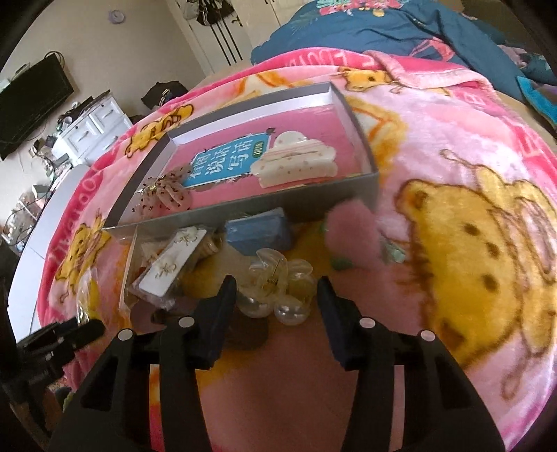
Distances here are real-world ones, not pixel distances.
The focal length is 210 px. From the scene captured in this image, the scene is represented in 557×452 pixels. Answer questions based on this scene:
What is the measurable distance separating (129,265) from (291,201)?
145 mm

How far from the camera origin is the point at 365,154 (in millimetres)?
155

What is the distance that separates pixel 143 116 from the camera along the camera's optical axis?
1.317m

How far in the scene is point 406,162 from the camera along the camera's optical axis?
16.9 centimetres

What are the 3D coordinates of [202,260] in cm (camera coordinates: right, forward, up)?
(-6.3, 17.2, -2.7)

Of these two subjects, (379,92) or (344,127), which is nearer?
(344,127)

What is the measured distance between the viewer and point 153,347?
0.061m

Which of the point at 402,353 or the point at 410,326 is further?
the point at 410,326

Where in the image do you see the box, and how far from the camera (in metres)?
[244,209], 0.154 metres

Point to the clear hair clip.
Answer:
(279, 278)

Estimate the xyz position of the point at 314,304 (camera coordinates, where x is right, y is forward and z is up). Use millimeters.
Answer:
(22, 121, -45)

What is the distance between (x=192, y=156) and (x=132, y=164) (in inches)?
9.31

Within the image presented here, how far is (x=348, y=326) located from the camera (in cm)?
7.3

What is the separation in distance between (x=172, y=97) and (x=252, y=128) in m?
2.006

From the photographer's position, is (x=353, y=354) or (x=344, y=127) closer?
(x=353, y=354)

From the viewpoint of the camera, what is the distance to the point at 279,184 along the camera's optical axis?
7.55 inches

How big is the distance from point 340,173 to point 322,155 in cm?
2.9

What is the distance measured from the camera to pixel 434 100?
0.200 meters

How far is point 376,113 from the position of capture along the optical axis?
0.749ft
